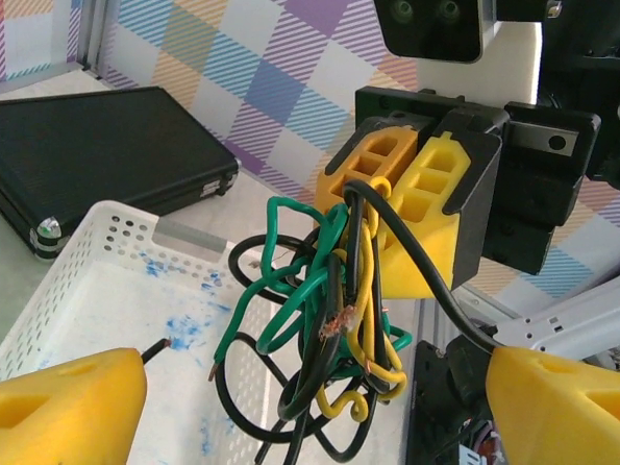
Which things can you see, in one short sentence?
I can see a bundle of wires, a white basket, a black case, a black and white robot arm, and yellow and orange gripper fingers.
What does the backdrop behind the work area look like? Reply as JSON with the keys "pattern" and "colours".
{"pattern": "diagonal checks with striped patches", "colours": ["white", "blue", "purple", "orange"]}
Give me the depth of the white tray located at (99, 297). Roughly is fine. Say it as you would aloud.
forty-four centimetres
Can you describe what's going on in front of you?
A gripper with orange and yellow fingers is holding a tangled bundle of green, black and yellow wires. Beside and beneath the bundle is a white perforated basket with blue marks on its bottom, and a closed black case lies behind it. Two more yellow finger-like parts show at the bottom corners of the view, and the backdrop has a colourful checked pattern.
